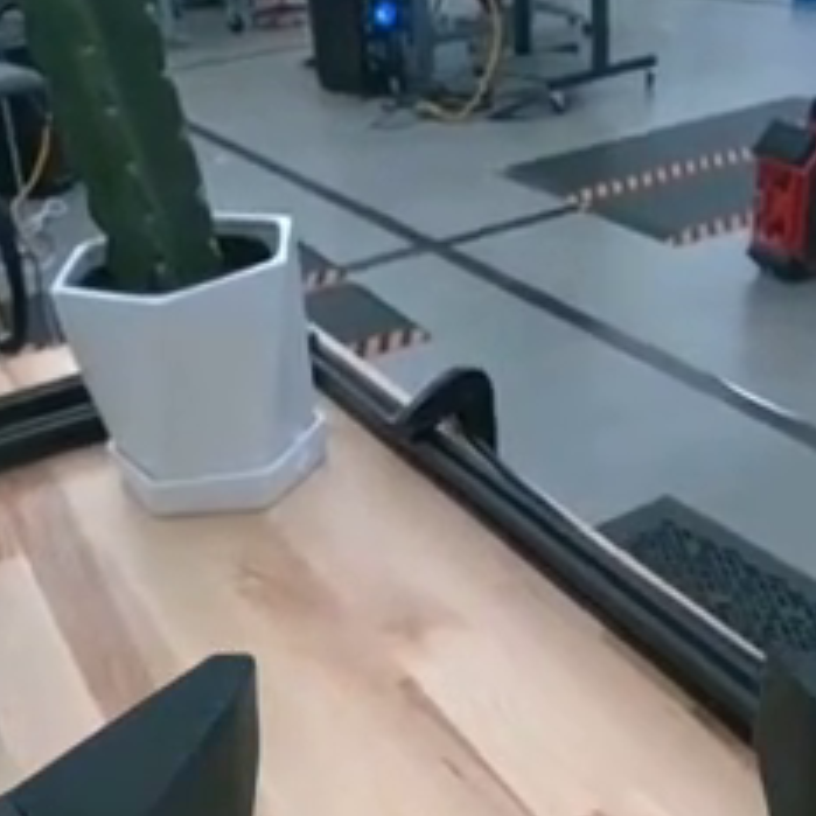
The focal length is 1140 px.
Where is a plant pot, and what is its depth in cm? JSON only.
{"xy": [194, 358], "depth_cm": 61.3}
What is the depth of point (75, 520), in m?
0.682
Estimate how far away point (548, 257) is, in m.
3.467
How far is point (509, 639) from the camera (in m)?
0.543
